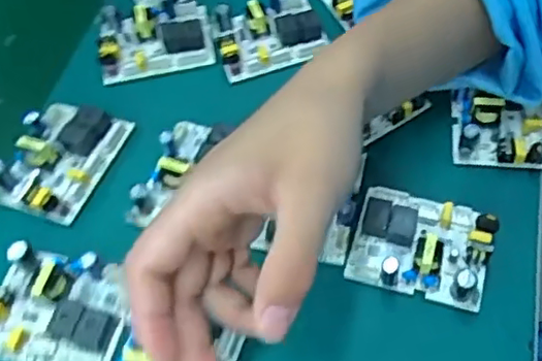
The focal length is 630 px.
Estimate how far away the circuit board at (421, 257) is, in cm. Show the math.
Endpoints: (356, 228), (488, 263)
Actual size ≈ 8.1 cm
Size in pixels = √((488 − 356)² + (263 − 228)²) = 137 px
Distance = focal length × actual size / size in pixels = 630 × 8.1 / 137 = 37.2 cm
